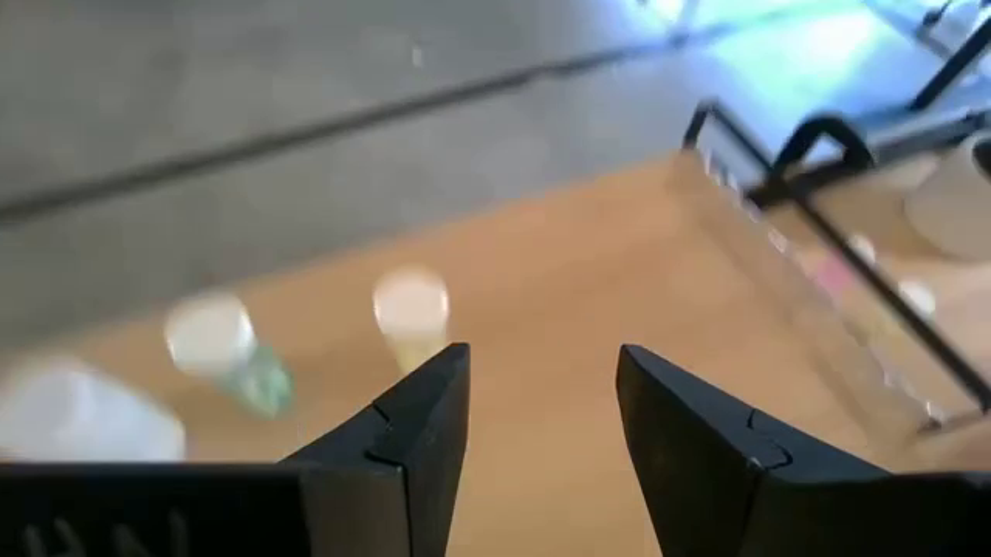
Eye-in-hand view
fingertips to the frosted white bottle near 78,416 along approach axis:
4 centimetres.
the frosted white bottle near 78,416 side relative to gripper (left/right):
Left.
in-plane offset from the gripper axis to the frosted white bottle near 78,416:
Left by 15 centimetres; down by 4 centimetres.
